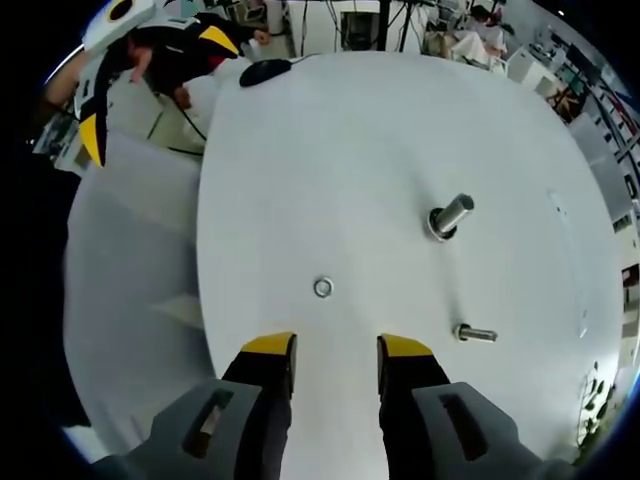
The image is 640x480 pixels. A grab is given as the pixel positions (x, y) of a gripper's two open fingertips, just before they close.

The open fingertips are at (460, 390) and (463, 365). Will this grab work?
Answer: No

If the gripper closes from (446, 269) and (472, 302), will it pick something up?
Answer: No

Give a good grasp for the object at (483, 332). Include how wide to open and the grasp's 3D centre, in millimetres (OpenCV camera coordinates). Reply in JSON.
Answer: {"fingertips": [[454, 347], [493, 321]], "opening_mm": 51, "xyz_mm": [137, 83, 148]}

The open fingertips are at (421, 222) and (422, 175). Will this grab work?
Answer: No

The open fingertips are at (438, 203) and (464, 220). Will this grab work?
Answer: Yes

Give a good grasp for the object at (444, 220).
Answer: [[433, 191], [467, 242]]

